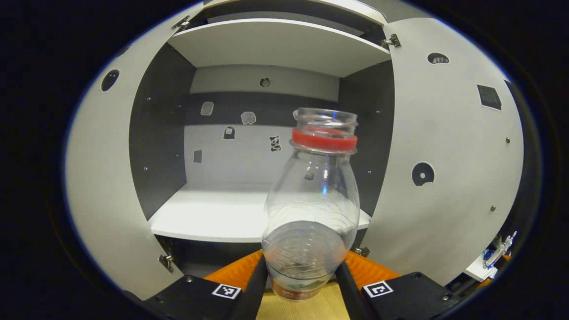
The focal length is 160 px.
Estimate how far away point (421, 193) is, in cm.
20.0
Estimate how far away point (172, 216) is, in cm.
23.8
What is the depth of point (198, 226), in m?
0.23
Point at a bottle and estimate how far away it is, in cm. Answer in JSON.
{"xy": [312, 202], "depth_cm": 7.4}
